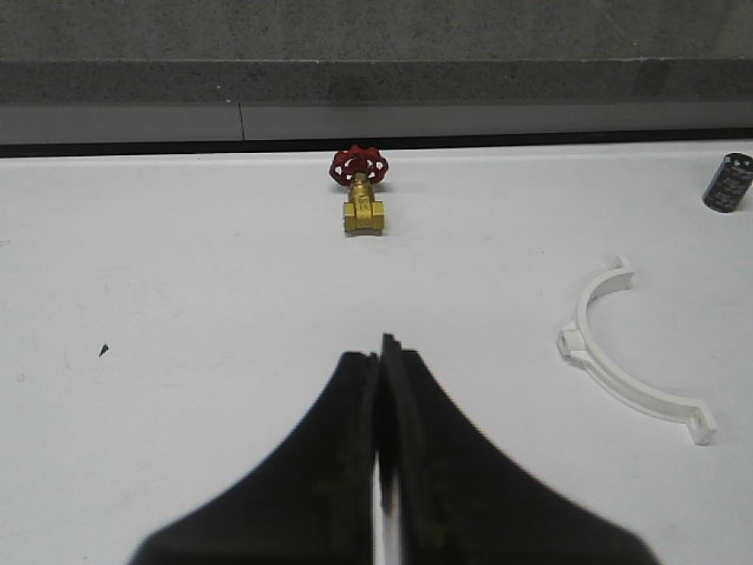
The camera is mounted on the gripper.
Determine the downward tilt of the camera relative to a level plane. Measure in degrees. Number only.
47
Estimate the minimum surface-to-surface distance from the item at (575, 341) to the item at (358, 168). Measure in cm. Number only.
16.3
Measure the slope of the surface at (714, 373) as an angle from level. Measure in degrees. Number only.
0
